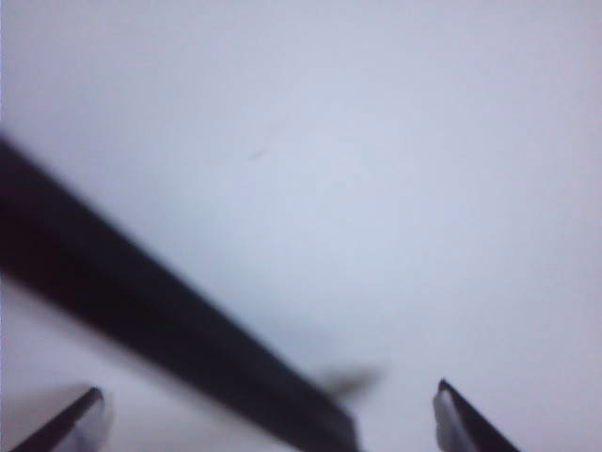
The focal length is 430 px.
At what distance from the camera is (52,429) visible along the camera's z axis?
7.8 cm

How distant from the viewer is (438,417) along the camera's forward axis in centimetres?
9.0

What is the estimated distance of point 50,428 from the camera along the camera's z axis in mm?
79

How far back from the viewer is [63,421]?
80 millimetres

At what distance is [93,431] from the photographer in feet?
0.282

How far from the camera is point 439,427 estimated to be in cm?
8.9

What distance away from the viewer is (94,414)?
8.6 cm
